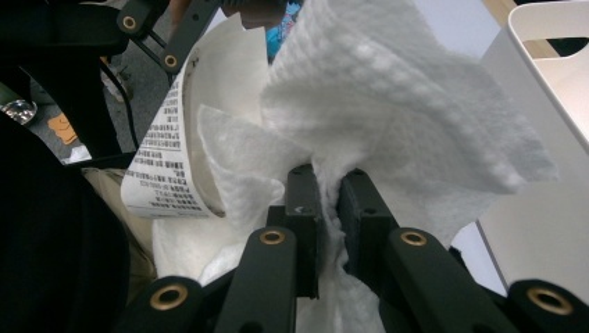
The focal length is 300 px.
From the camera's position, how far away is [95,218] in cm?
37.6

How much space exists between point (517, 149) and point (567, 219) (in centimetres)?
18.6

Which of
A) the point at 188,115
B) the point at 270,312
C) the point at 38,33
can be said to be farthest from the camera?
the point at 38,33

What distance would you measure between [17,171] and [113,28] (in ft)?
0.697

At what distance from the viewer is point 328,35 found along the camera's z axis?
3.06 inches

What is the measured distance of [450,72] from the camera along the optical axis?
0.271ft

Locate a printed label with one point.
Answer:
[163, 163]

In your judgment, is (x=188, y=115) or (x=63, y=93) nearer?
(x=188, y=115)

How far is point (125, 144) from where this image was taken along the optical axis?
1133 millimetres

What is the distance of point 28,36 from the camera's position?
0.371m

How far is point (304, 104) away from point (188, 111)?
61 millimetres

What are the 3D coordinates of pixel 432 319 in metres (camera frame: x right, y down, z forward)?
(0.023, 0.025, 0.049)

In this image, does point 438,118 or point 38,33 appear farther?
point 38,33

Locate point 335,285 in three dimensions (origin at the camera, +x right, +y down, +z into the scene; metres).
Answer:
(0.012, 0.034, 0.086)

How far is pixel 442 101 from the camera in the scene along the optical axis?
0.266ft

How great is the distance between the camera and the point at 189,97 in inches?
5.25

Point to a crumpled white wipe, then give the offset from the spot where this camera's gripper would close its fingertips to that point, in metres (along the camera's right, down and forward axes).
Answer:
(396, 104), offset (0.020, -0.024, -0.026)

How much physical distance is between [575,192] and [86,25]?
21.14 inches

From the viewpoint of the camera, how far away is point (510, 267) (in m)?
0.272
